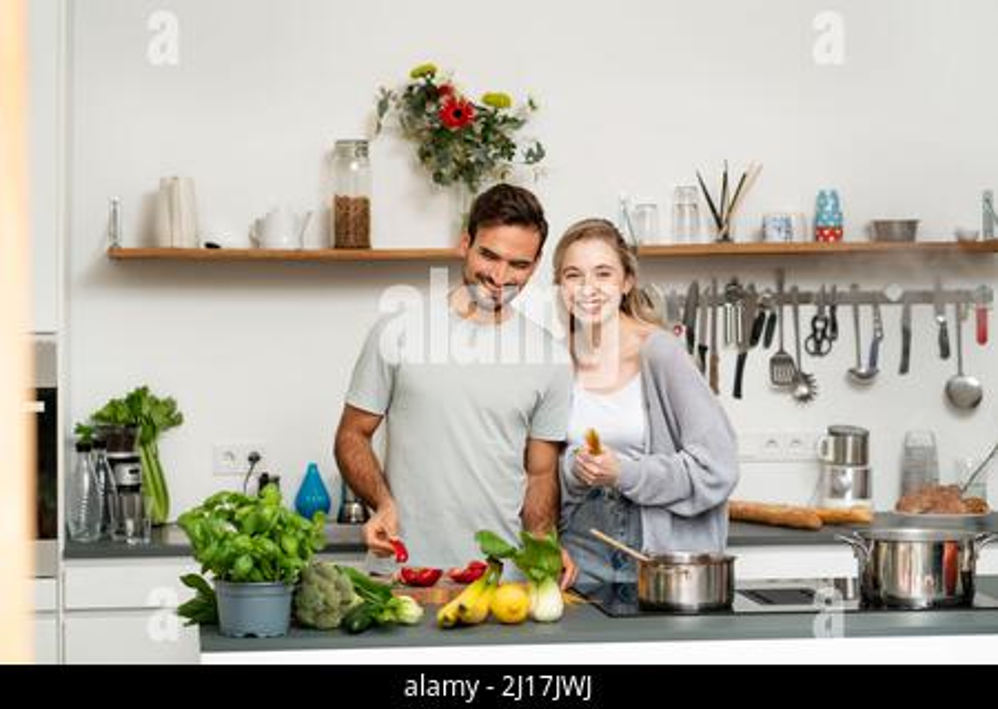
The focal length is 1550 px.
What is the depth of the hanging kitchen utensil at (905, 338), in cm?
489.8
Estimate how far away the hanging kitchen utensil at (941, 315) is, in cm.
490.2
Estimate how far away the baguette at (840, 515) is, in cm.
458.8
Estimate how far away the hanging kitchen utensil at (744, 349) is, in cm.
488.3
